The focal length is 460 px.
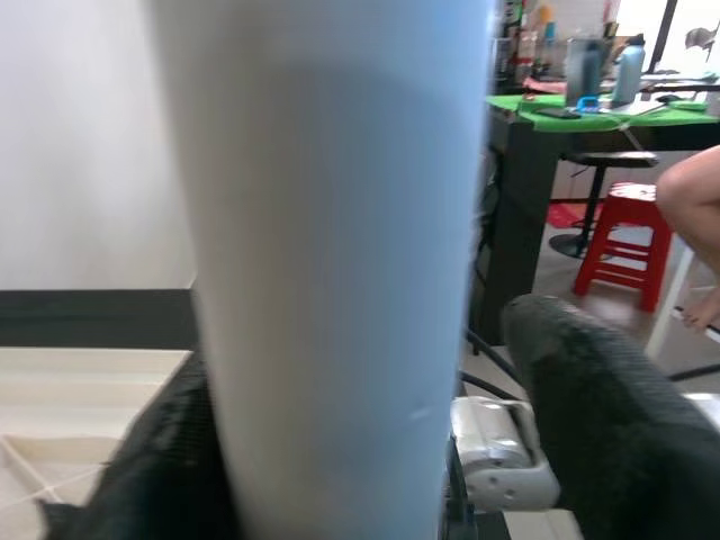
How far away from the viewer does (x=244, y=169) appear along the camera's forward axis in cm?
6.1

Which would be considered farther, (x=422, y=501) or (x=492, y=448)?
(x=492, y=448)

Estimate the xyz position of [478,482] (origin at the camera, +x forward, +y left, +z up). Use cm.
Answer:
(25.7, -6.3, -11.9)

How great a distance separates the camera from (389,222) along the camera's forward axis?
0.062 meters

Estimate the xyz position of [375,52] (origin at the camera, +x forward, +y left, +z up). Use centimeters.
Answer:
(5.4, -0.1, 2.6)

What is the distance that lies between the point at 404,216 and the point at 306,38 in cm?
2.5

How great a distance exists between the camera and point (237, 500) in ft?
0.210

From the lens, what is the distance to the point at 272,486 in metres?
0.062

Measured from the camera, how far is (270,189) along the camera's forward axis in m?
0.061

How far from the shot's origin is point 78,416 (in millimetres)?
426

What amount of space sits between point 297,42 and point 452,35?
0.019m

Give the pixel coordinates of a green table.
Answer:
[576,123]

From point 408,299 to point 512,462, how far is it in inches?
9.35

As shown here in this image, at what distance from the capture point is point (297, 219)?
62 mm

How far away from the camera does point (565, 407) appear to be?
73 mm

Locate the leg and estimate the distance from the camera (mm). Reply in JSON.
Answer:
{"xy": [326, 271], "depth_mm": 64}

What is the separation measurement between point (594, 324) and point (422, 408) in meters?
0.034
